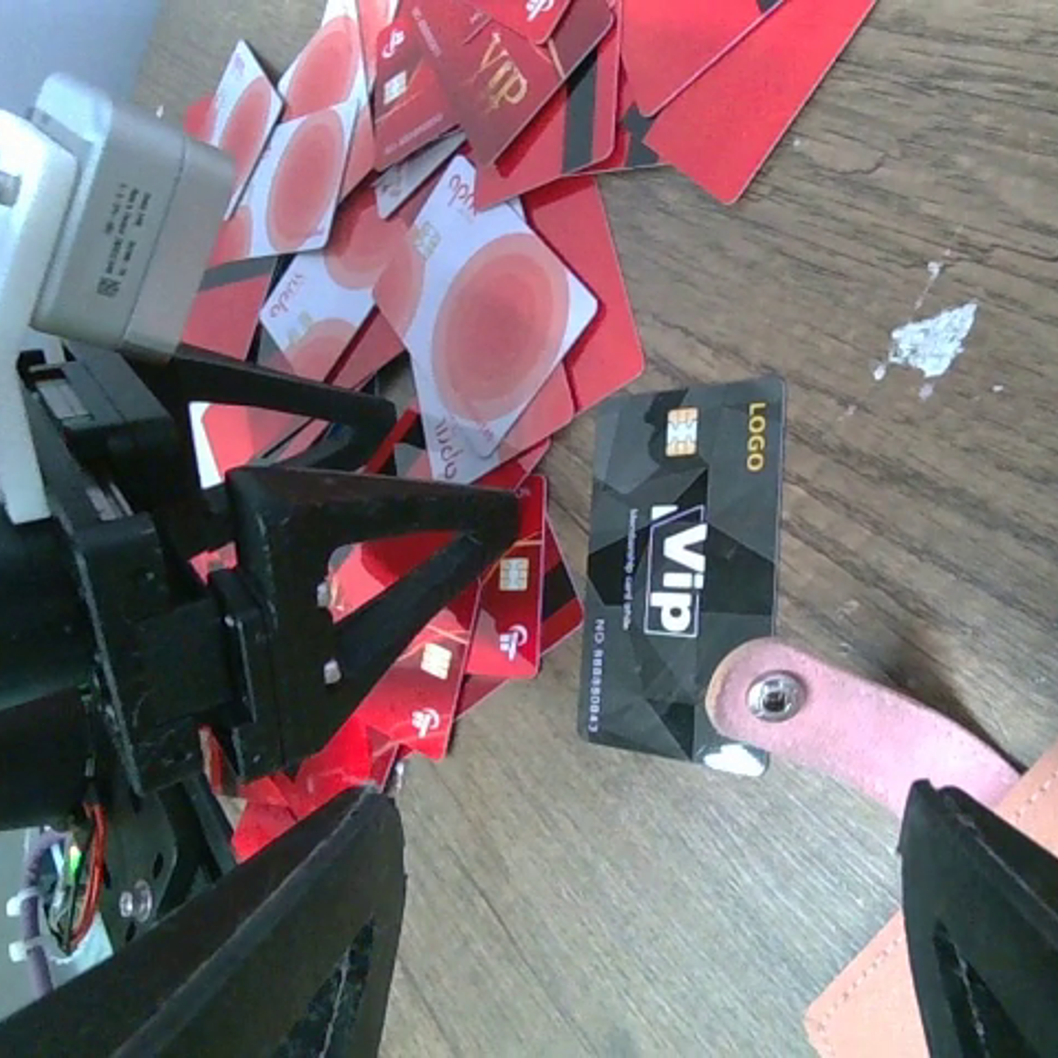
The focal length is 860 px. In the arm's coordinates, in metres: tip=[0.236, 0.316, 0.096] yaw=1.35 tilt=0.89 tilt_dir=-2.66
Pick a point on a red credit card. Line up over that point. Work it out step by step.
Red credit card: pixel (505, 649)
Spot straight below the gripper: (913, 787)
Offset right in the picture ≈ -0.113 m
Offset up in the picture ≈ 0.028 m
Picture right, in the arm's axes = (cos(yaw), sin(yaw)) = (cos(1.35), sin(1.35)) = (0.219, 0.976)
Picture up, in the arm's axes = (-sin(yaw), cos(yaw)) = (-0.976, 0.219)
Move = offset right · picture right + offset up · picture up = -0.113 · (0.219, 0.976) + 0.028 · (-0.976, 0.219) = (-0.052, -0.104) m
New position = tip + move = (0.236, 0.316) + (-0.052, -0.104) = (0.184, 0.212) m
Distance to move = √((-0.052)² + (-0.104)²) = 0.116 m
Already lined up (within 0.02 m)? 0.116 ≥ 0.02, so no
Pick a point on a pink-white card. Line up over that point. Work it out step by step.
Pink-white card: pixel (488, 309)
Spot straight below the gripper: (913, 787)
Offset right in the picture ≈ -0.117 m
Offset up in the picture ≈ 0.124 m
Picture right, in the arm's axes = (cos(yaw), sin(yaw)) = (cos(1.35), sin(1.35)) = (0.219, 0.976)
Picture up, in the arm's axes = (-sin(yaw), cos(yaw)) = (-0.976, 0.219)
Move = offset right · picture right + offset up · picture up = -0.117 · (0.219, 0.976) + 0.124 · (-0.976, 0.219) = (-0.147, -0.087) m
New position = tip + move = (0.236, 0.316) + (-0.147, -0.087) = (0.089, 0.229) m
Distance to move = √((-0.147)² + (-0.087)²) = 0.171 m
Already lined up (within 0.02 m)? 0.171 ≥ 0.02, so no
